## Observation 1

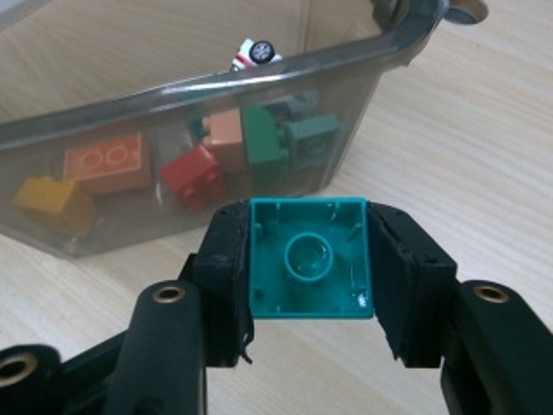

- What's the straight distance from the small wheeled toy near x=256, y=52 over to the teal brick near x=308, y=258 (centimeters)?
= 18.9
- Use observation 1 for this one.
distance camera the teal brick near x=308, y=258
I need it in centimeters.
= 9.7
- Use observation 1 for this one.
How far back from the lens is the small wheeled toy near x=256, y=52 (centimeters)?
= 24.5
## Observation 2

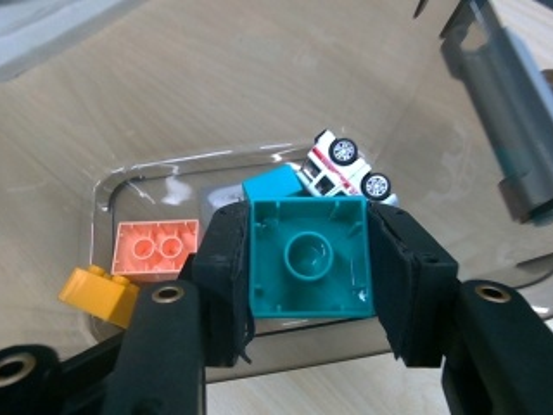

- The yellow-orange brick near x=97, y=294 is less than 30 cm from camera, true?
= Yep
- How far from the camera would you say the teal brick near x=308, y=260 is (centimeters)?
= 9.5
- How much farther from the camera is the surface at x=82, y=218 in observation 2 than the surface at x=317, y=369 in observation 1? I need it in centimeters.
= 5.0
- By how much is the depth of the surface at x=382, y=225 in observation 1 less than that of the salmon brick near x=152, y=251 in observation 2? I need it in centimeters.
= 13.0
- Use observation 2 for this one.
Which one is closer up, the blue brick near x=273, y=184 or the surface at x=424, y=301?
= surface at x=424, y=301
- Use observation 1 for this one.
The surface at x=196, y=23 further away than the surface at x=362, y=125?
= Yep
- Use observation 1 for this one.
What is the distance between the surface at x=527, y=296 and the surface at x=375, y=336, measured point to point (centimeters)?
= 9.5
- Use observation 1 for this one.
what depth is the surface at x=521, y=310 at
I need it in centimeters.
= 6.3
